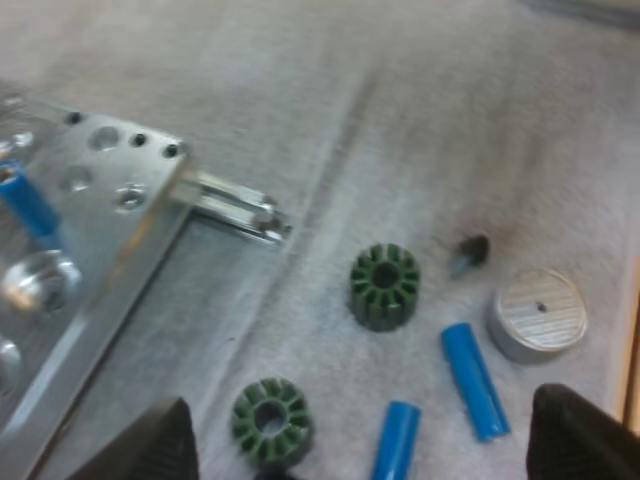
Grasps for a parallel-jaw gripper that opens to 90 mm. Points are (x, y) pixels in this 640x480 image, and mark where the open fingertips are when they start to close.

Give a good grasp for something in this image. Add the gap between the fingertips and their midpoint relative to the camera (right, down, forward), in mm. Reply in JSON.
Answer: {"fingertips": [[331, 290], [434, 301]], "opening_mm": 61, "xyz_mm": [30, 26, 358]}

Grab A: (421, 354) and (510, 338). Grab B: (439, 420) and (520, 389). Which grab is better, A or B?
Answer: B

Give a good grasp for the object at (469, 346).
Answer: [[456, 320], [488, 453]]

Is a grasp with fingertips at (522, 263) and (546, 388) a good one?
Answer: Yes

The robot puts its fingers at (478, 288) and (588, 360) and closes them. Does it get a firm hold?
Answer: Yes

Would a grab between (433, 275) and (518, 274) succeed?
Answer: No

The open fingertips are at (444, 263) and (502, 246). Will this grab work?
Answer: Yes

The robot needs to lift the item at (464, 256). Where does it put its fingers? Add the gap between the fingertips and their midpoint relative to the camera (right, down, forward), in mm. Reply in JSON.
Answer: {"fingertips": [[442, 244], [503, 266]], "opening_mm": 39, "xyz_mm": [86, 3, 375]}

